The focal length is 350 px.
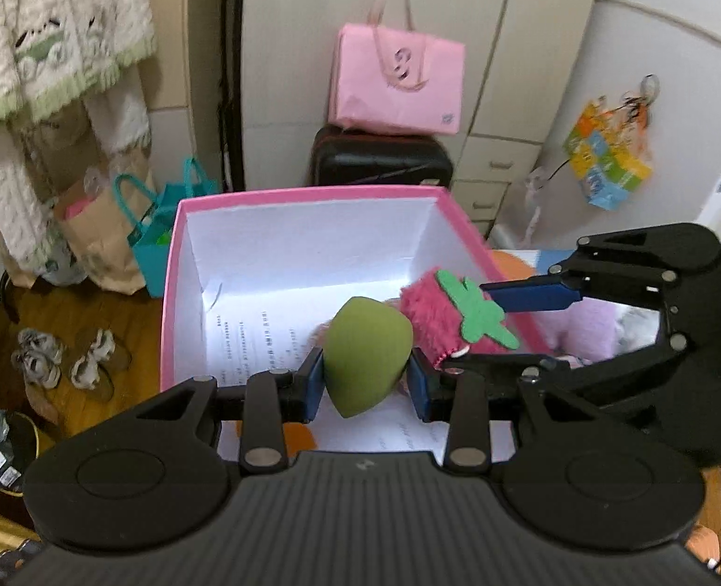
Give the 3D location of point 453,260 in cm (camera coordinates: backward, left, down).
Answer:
(-26.7, -7.3, -2.5)

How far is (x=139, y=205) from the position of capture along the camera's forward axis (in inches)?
31.18

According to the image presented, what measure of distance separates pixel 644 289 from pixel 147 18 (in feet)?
3.23

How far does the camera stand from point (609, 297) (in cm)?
14.1

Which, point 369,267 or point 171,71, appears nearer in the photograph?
point 369,267

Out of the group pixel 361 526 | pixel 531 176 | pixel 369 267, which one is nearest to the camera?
pixel 361 526

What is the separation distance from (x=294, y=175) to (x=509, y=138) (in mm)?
735

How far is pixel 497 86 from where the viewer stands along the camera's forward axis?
0.88 m

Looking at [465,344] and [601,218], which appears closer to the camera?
[465,344]

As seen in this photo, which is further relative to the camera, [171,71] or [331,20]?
[171,71]

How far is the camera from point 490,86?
0.87m

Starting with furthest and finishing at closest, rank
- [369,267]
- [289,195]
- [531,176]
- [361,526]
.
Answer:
[531,176], [369,267], [289,195], [361,526]

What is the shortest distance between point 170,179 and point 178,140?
14.7 cm

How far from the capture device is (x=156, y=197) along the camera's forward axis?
32.66 inches

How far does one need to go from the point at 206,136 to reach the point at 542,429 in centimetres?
119.4

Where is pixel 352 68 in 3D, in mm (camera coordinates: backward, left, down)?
(-685, 19, -514)

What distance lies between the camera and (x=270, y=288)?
301 mm

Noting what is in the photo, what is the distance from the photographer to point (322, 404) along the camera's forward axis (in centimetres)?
25.2

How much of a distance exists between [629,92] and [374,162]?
2.521 feet

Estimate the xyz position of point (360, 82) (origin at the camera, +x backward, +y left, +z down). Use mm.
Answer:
(-703, 2, -485)

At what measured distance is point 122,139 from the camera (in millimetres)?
749

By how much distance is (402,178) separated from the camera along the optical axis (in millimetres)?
814

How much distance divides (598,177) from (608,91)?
1.068 feet
